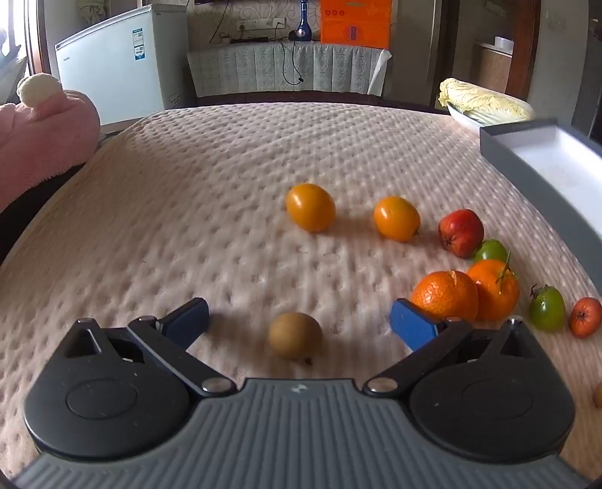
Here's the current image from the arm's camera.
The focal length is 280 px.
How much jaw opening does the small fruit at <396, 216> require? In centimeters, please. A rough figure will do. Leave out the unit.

4

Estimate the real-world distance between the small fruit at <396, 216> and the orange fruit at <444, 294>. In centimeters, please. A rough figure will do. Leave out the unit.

8

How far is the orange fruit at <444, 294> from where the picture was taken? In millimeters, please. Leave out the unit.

125

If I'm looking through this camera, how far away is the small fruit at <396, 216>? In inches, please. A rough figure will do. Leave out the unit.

8

